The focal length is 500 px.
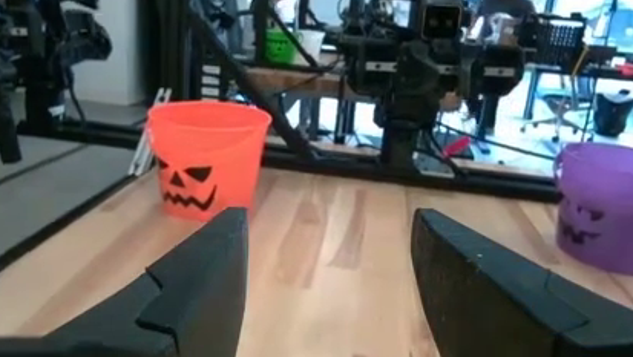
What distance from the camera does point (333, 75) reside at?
6.210ft

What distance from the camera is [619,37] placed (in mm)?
4220

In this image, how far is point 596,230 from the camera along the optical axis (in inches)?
21.70

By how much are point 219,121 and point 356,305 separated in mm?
331

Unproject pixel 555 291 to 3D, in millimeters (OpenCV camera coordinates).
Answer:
(33, 16, 71)

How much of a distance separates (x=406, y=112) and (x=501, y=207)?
18.8 cm

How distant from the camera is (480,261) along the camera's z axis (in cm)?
8.1

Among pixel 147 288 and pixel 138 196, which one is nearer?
pixel 147 288

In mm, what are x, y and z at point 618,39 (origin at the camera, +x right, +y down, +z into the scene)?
(2535, -1175, 4225)

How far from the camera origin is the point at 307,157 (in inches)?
30.69

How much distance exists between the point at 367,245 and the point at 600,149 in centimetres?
32.5

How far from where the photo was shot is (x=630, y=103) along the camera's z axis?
4117mm

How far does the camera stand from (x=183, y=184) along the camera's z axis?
567 mm

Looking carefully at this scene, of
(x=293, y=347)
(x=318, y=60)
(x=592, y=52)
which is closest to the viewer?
(x=293, y=347)

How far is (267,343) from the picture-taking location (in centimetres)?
37.9

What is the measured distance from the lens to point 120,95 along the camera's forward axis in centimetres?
437.3

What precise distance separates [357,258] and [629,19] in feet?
15.37

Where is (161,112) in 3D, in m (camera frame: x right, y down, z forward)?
(-0.192, -0.082, 0.608)

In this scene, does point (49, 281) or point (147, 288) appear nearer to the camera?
point (147, 288)

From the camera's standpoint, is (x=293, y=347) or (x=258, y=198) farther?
(x=258, y=198)

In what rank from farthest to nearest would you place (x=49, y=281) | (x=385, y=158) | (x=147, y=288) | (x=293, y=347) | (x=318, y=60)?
(x=318, y=60), (x=385, y=158), (x=49, y=281), (x=293, y=347), (x=147, y=288)

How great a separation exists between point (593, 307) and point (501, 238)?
570mm

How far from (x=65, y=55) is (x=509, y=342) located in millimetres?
888
